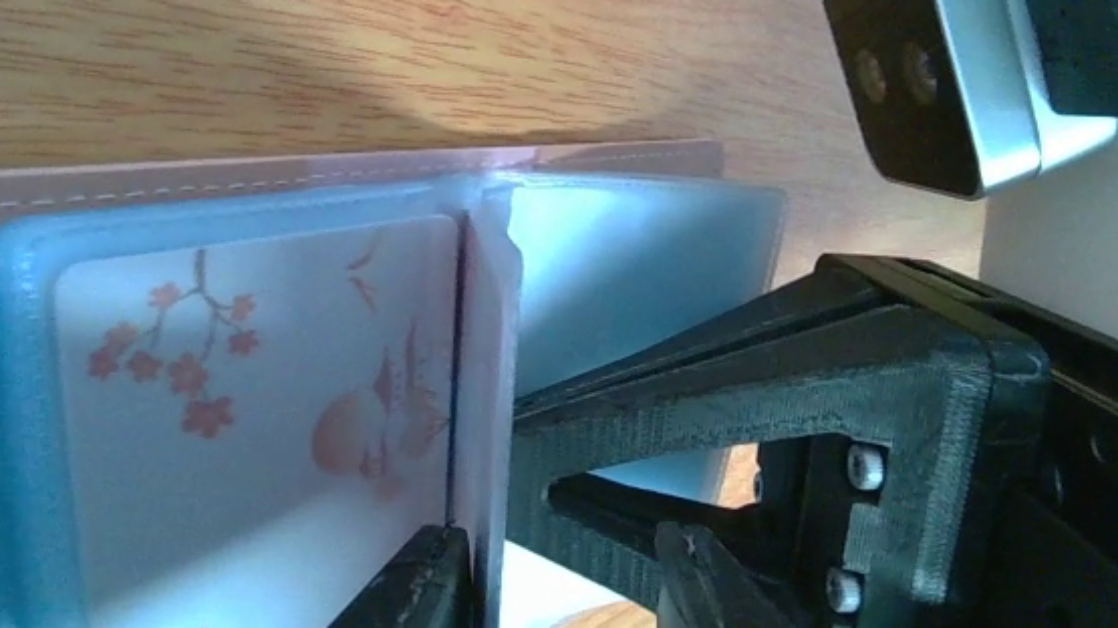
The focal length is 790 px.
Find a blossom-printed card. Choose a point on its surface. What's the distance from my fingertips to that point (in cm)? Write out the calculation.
Where the fingertips would meet: at (564, 569), depth ≈ 9.5 cm
Blossom-printed card: at (254, 387), depth ≈ 10.0 cm
Ahead = object depth - fingertip depth = 10.0 - 9.5 = 0.5 cm
Right of the fingertips ≈ -3.9 cm
Down from the fingertips ≈ -2.1 cm
Total distance = √(ahead² + right² + down²) = √(0.5² + (-3.9)² + (-2.1)²) = 4.5 cm
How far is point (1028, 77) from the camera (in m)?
0.111
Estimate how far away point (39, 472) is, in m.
0.086
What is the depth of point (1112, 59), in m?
0.102
